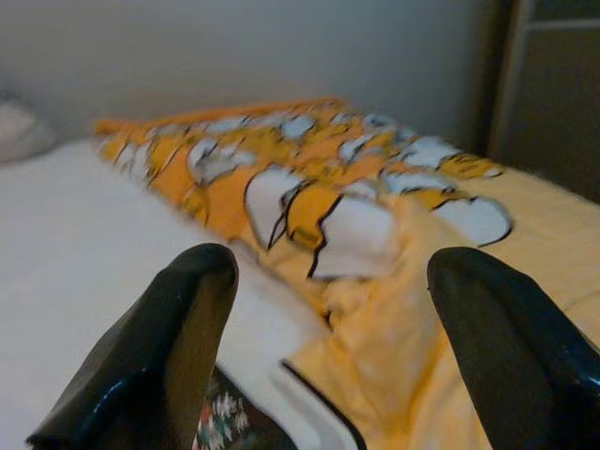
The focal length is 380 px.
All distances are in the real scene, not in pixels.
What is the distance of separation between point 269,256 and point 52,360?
0.795 feet

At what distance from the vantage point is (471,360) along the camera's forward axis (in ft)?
0.274

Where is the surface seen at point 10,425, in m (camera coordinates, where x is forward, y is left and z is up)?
(0.313, 0.245, -0.170)

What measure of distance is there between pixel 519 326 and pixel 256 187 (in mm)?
431

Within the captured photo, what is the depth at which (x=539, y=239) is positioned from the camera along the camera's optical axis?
0.456 meters

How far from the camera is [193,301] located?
0.234 ft

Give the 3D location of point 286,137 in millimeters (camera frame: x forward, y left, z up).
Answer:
(898, 41, 204)

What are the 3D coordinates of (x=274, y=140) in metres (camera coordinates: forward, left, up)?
(0.867, 0.067, 0.191)

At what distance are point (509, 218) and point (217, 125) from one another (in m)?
0.831

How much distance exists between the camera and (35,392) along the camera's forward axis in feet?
1.114

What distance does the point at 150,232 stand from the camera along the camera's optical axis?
59.3 centimetres

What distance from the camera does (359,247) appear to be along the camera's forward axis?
1.163 ft

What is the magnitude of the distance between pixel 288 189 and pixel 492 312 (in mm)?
377

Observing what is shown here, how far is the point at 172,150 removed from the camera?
723 mm

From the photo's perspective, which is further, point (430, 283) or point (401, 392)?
point (401, 392)

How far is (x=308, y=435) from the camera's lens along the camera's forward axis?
26.4 cm

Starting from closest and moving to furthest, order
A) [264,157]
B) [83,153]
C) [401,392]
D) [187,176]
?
[401,392] → [187,176] → [264,157] → [83,153]

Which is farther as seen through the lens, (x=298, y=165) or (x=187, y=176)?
(x=298, y=165)

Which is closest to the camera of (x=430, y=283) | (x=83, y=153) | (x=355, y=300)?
(x=430, y=283)

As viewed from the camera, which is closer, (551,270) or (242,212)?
(551,270)

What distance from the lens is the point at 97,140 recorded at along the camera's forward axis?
40.92 inches

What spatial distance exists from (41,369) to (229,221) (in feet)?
0.859

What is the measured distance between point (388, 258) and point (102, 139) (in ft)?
3.187
